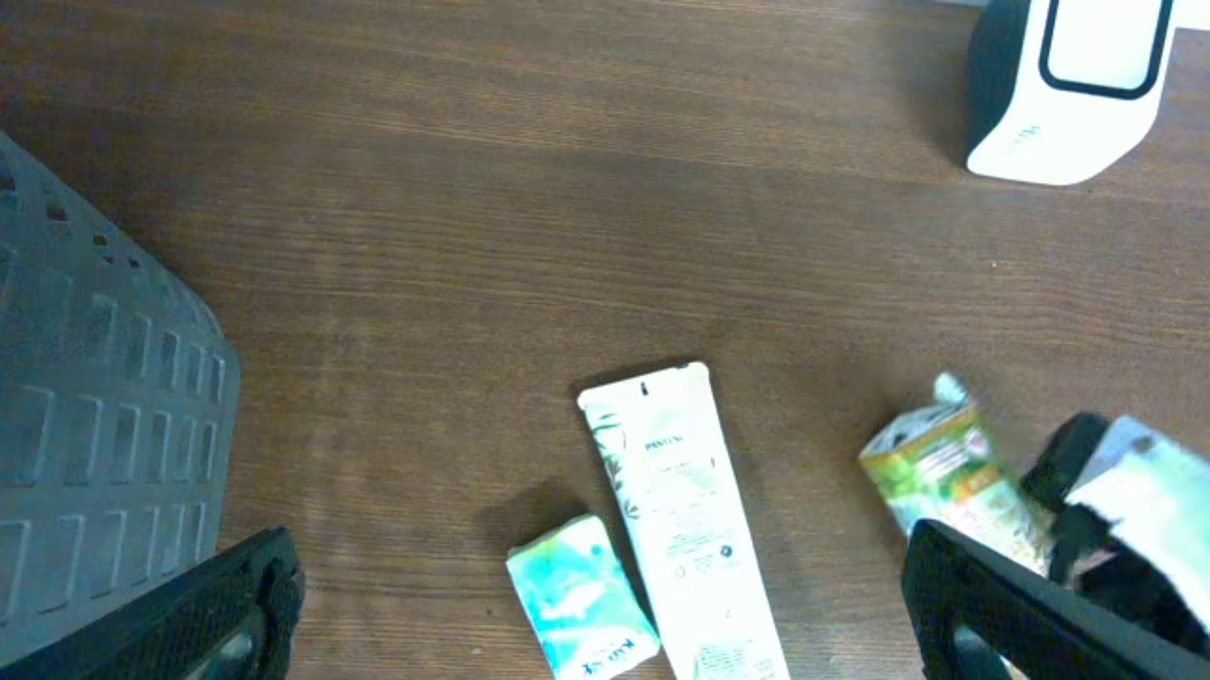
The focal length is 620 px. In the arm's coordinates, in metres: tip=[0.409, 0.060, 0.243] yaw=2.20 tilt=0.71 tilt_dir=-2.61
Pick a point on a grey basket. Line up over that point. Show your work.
Grey basket: at (97, 433)
Going straight down, the gripper lands at: (570, 517)
Error right in the picture ≈ -0.160 m
Error up in the picture ≈ 0.029 m
Picture right, in the arm's axes = (cos(yaw), sin(yaw)) = (cos(2.20), sin(2.20)) = (-0.589, 0.808)
Picture up, in the arm's axes = (-sin(yaw), cos(yaw)) = (-0.808, -0.589)
Move = error right × picture right + error up × picture up = -0.160 × (-0.589, 0.808) + 0.029 × (-0.808, -0.589) = (0.071, -0.146) m
New position = tip + move = (0.409, 0.060) + (0.071, -0.146) = (0.480, -0.086) m
Length of the move = √(0.071² + (-0.146)²) = 0.162 m
Already lined up (within 0.02 m)? 0.162 ≥ 0.02, so no
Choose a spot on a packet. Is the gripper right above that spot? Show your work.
Packet: at (936, 475)
Going straight down, the gripper lands at: (570, 517)
Error right in the picture ≈ 0.188 m
Error up in the picture ≈ 0.022 m
Picture right, in the arm's axes = (cos(yaw), sin(yaw)) = (cos(2.20), sin(2.20)) = (-0.589, 0.808)
Picture up, in the arm's axes = (-sin(yaw), cos(yaw)) = (-0.808, -0.589)
Move = error right × picture right + error up × picture up = 0.188 × (-0.589, 0.808) + 0.022 × (-0.808, -0.589) = (-0.129, 0.139) m
New position = tip + move = (0.409, 0.060) + (-0.129, 0.139) = (0.280, 0.199) m
Length of the move = √((-0.129)² + 0.139²) = 0.190 m
Lined up (within 0.02 m)? 0.190 ≥ 0.02, so no
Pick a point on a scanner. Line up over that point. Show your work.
Scanner: at (1071, 85)
Going straight down, the gripper lands at: (570, 517)
Error right in the picture ≈ 0.288 m
Error up in the picture ≈ 0.246 m
Picture right, in the arm's axes = (cos(yaw), sin(yaw)) = (cos(2.20), sin(2.20)) = (-0.589, 0.808)
Picture up, in the arm's axes = (-sin(yaw), cos(yaw)) = (-0.808, -0.589)
Move = error right × picture right + error up × picture up = 0.288 × (-0.589, 0.808) + 0.246 × (-0.808, -0.589) = (-0.368, 0.088) m
New position = tip + move = (0.409, 0.060) + (-0.368, 0.088) = (0.041, 0.148) m
Length of the move = √((-0.368)² + 0.088²) = 0.378 m
Already lined up (within 0.02 m)? 0.378 ≥ 0.02, so no
